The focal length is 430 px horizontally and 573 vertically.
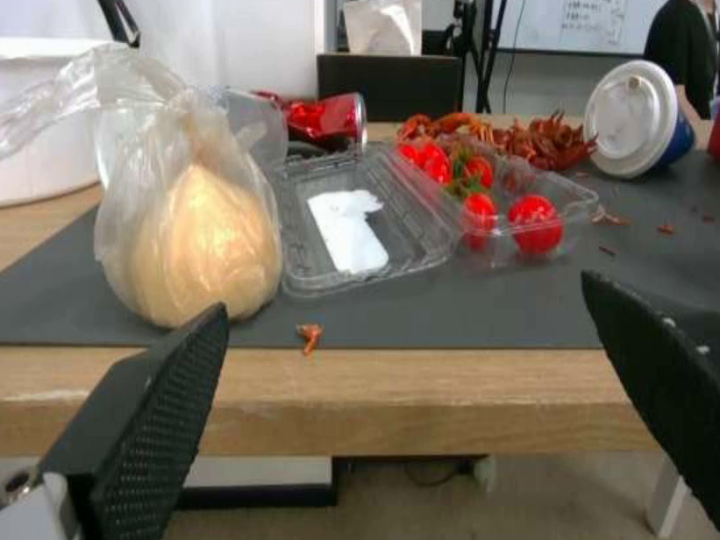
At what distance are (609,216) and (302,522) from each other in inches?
37.01

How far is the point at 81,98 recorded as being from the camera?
183 mm

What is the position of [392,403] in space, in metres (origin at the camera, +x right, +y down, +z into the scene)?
(0.014, 0.042, 0.179)

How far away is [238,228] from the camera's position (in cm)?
21.2

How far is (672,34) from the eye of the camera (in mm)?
1635

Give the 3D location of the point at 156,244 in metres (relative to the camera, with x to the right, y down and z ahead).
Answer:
(-0.095, -0.009, 0.198)

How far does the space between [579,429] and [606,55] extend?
9.675 feet

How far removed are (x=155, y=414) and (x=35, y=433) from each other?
153mm

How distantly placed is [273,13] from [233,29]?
7.2 cm

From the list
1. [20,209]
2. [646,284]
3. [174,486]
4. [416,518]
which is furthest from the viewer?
[416,518]

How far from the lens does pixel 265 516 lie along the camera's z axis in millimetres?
1070

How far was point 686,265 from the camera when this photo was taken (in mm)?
281

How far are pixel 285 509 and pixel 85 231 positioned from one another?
2.955ft

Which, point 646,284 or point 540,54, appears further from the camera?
point 540,54

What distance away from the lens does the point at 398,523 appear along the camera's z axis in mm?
1056

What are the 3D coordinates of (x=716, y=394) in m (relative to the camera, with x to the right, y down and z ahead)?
(0.061, 0.016, 0.071)

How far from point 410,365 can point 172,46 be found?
0.742 m

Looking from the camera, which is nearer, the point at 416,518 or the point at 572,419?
the point at 572,419

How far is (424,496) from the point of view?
1.120 meters

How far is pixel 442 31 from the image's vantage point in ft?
8.175

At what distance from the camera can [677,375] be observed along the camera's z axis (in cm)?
8.1

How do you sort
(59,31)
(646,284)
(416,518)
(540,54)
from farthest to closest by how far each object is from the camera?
(540,54)
(416,518)
(59,31)
(646,284)

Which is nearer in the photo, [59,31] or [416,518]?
[59,31]
